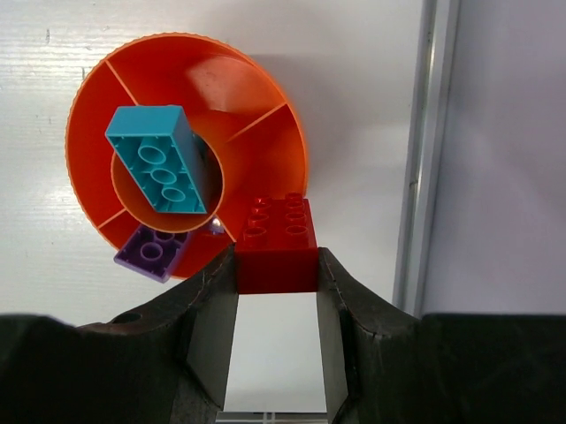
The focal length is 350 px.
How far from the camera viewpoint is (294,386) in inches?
15.39

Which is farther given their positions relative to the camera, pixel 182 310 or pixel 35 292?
pixel 35 292

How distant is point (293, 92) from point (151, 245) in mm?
159

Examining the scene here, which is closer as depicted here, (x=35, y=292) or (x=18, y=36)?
(x=18, y=36)

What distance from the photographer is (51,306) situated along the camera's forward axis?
357mm

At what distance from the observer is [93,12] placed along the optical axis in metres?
0.261

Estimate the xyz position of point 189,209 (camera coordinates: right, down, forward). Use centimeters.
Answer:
(-5.7, 0.0, 19.7)

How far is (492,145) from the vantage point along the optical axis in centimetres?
24.1

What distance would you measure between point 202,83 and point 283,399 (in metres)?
0.348

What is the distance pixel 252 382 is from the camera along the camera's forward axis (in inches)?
15.36

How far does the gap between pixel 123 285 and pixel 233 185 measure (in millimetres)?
219

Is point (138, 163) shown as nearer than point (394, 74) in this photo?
Yes

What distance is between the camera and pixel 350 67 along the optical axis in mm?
272

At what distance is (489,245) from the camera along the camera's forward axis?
0.818 feet

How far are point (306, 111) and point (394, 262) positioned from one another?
0.165 metres

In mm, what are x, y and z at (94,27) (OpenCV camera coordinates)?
(-151, -141, 265)

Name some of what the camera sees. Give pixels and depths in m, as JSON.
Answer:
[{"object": "purple brick", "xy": [152, 253], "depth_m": 0.217}, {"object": "red brick", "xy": [276, 237], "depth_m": 0.146}, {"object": "teal brick", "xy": [161, 159], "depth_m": 0.165}, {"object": "orange bowl", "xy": [262, 95], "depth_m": 0.264}]

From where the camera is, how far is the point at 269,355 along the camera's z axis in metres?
0.375
